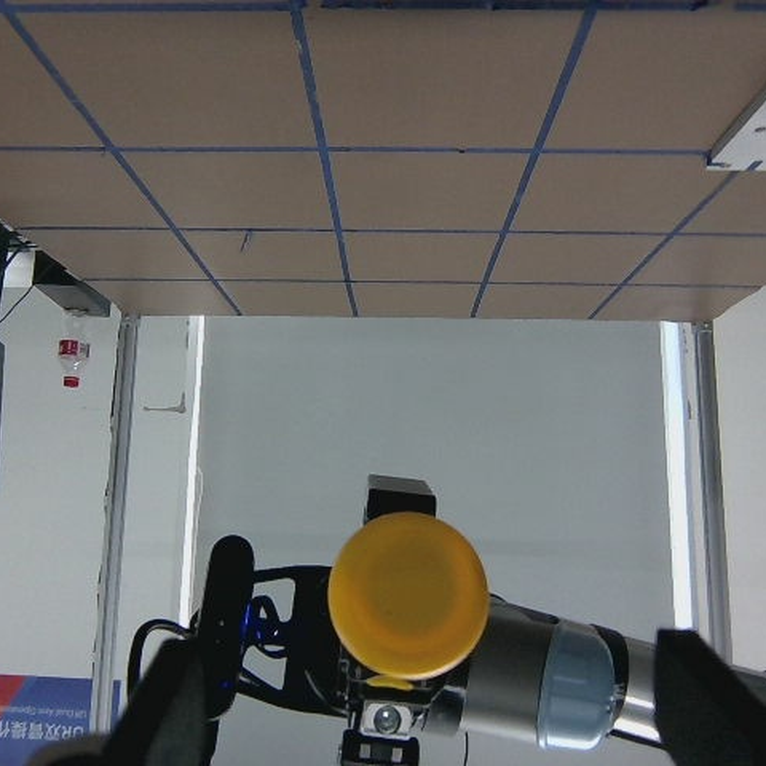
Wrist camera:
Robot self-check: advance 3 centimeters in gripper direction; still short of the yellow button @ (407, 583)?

No

